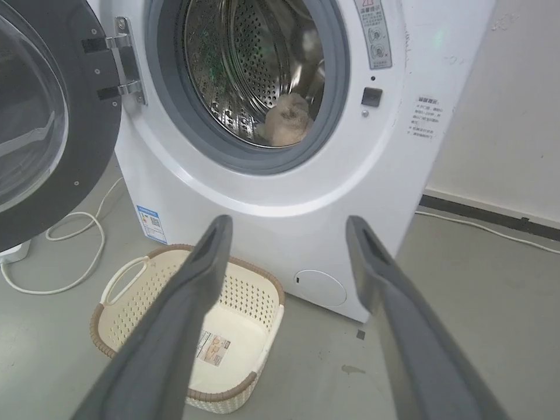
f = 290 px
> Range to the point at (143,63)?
19.1 in.
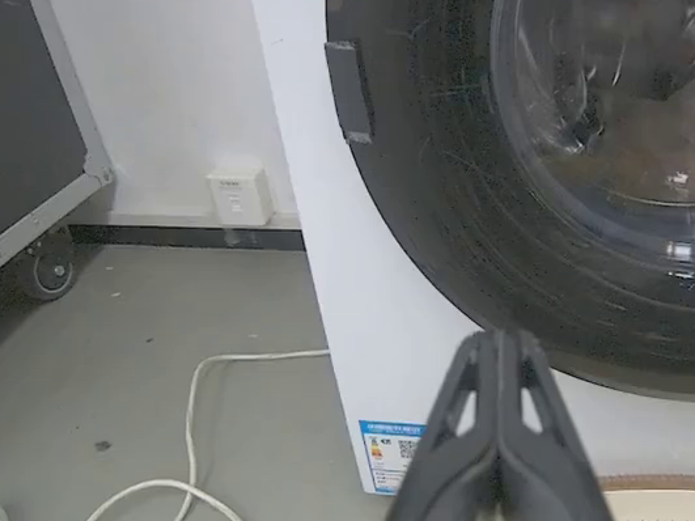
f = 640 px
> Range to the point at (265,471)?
31.5 in.
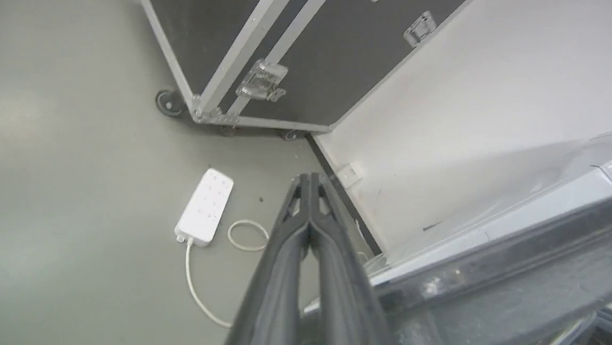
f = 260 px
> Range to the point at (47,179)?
22.0 in.
